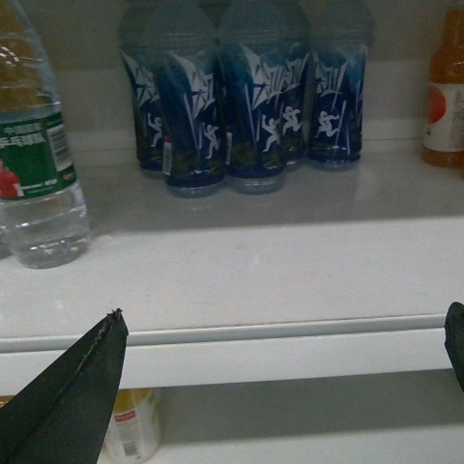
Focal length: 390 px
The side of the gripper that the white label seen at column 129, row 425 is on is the left.
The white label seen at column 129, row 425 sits 434 millimetres from the camera.
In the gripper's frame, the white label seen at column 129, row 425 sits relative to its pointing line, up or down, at 329 millimetres down.
